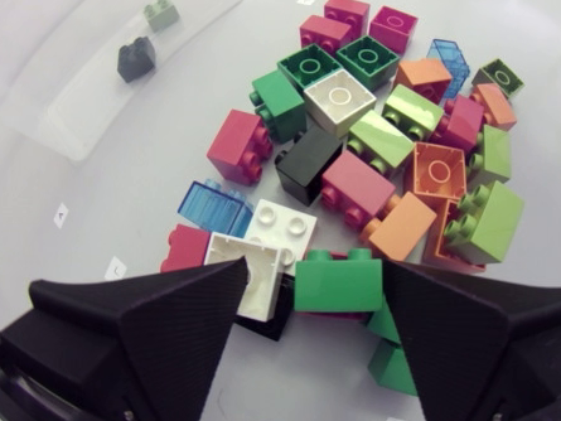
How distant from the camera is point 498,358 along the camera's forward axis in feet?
0.118

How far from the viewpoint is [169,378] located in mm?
55

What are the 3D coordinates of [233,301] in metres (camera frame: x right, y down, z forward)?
(-0.017, 0.032, 0.097)

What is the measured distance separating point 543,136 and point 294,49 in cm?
21.9

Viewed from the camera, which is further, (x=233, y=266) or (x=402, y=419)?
(x=402, y=419)

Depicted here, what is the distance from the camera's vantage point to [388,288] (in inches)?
3.85

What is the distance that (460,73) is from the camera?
146 mm

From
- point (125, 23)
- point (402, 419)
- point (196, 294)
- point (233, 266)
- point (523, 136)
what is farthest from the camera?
point (125, 23)

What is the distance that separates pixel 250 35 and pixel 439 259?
0.222 meters

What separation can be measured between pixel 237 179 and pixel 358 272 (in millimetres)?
94

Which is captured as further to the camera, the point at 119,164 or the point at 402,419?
the point at 119,164

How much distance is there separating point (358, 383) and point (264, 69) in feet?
0.717

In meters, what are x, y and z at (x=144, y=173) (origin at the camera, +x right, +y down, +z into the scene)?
(-0.098, -0.025, 0.186)

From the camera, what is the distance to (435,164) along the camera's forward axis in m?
0.137

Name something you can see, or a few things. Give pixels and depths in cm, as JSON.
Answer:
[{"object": "duplo bricks", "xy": [388, 149], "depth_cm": 13.3}, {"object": "white brick", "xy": [260, 281], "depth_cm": 12.6}]

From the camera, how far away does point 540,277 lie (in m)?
0.126

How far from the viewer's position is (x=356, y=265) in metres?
0.098

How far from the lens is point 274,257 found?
0.421 ft
